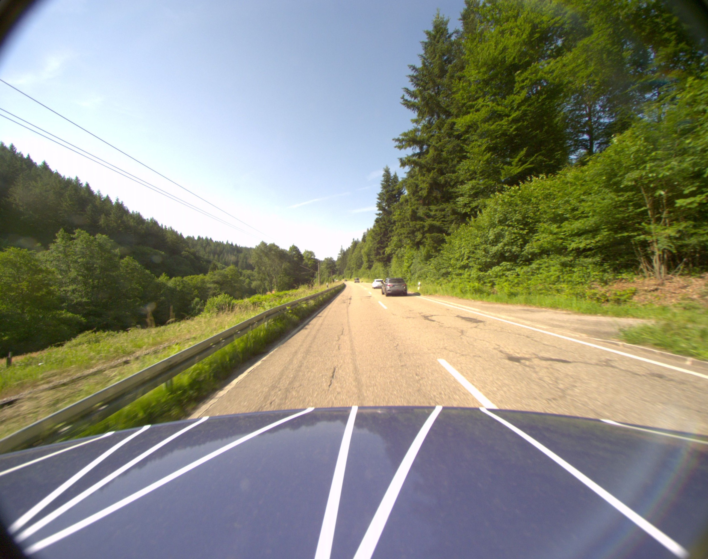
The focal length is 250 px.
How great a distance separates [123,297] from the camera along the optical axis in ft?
226

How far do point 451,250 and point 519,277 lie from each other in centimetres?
800

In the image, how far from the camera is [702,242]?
334 inches

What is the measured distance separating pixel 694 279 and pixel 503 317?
6.95m

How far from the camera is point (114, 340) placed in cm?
1766

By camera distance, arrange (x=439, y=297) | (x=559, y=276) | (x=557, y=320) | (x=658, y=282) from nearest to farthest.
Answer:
1. (x=557, y=320)
2. (x=658, y=282)
3. (x=559, y=276)
4. (x=439, y=297)

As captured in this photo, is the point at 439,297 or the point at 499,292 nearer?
the point at 499,292

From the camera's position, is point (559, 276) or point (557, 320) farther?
point (559, 276)

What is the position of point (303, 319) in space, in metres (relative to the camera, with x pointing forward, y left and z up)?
(10.44, 2.16, -1.55)

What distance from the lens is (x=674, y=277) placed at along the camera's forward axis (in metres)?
9.41

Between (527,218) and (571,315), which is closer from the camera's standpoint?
(571,315)

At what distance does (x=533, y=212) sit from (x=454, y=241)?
738 centimetres

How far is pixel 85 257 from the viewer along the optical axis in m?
58.7

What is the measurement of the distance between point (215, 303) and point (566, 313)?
1471 inches

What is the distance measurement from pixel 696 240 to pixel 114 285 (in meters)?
88.2

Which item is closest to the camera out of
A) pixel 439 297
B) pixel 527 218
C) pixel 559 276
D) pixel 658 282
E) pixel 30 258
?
pixel 658 282

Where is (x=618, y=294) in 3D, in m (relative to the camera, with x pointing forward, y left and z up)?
(10.08, -10.67, -0.47)

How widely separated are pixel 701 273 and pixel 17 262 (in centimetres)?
5820

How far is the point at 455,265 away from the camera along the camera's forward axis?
67.4 ft

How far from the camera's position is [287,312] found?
874 cm

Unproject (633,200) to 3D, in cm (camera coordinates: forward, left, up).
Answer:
(990, -1108, 324)

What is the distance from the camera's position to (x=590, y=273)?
11705mm

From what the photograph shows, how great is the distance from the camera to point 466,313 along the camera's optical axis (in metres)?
10.9
